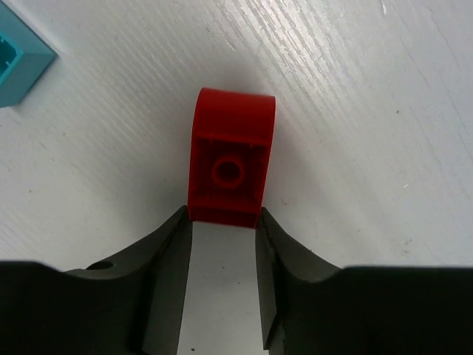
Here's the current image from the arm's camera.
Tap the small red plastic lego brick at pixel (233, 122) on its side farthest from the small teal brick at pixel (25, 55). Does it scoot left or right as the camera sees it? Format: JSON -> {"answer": "left"}
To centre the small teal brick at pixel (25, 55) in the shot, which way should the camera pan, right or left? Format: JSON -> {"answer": "left"}
